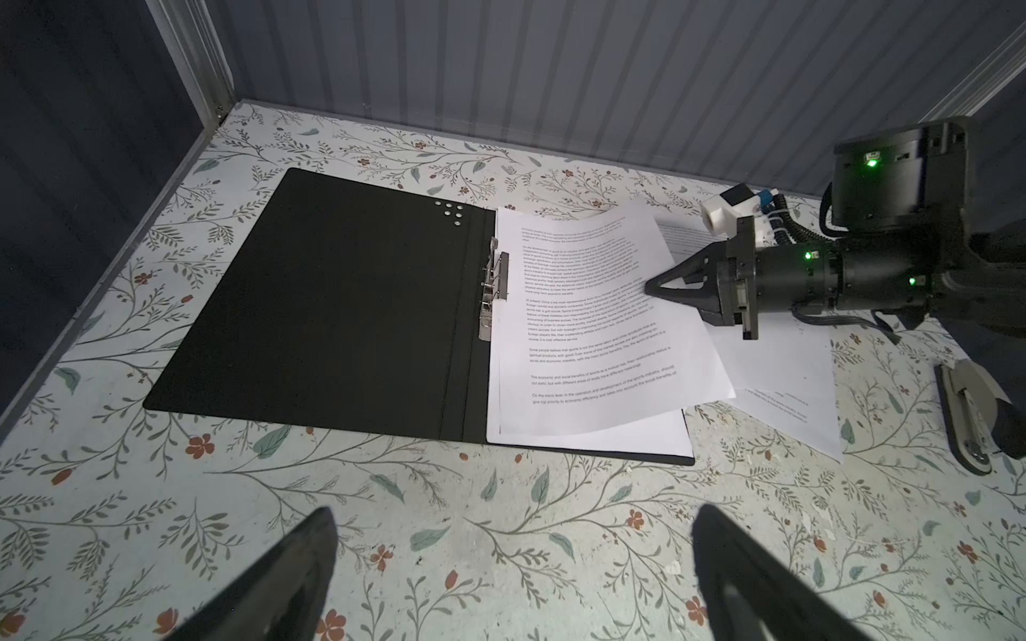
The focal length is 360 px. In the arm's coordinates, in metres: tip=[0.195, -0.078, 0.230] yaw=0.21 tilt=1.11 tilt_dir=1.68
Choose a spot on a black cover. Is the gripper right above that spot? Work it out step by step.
Black cover: pixel (333, 335)
Where the gripper would land: (453, 580)
Error right in the picture ≈ -0.133 m
Error up in the picture ≈ 0.187 m
Picture right, in the arm's axes = (cos(yaw), sin(yaw)) = (cos(0.21), sin(0.21)) = (0.978, 0.208)
Picture up, in the arm's axes = (-sin(yaw), cos(yaw)) = (-0.208, 0.978)
Move = error right × picture right + error up × picture up = -0.133 × (0.978, 0.208) + 0.187 × (-0.208, 0.978) = (-0.169, 0.155) m
Target = tip + move = (0.195, -0.078) + (-0.169, 0.155) = (0.026, 0.077) m
Length of the move = √((-0.169)² + 0.155²) = 0.229 m
Lined up (within 0.02 m)? 0.229 ≥ 0.02, so no
